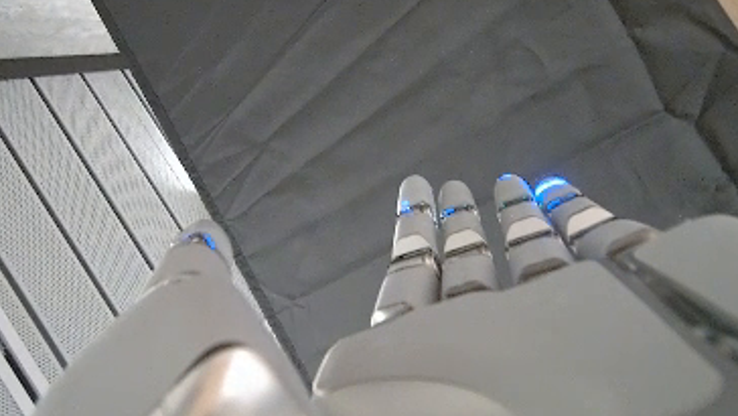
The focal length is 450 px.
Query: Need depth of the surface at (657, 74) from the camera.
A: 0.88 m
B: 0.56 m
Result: B
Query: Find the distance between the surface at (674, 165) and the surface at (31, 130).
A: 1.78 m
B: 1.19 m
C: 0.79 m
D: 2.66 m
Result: A
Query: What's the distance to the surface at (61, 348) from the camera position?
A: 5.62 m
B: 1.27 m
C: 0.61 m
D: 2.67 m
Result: B
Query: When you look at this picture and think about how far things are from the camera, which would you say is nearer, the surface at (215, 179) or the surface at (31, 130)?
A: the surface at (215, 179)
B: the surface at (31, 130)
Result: A
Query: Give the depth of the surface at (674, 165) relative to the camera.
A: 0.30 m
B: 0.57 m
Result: B
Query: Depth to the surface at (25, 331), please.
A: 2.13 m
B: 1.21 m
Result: B
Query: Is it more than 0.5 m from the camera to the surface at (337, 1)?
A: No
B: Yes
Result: B
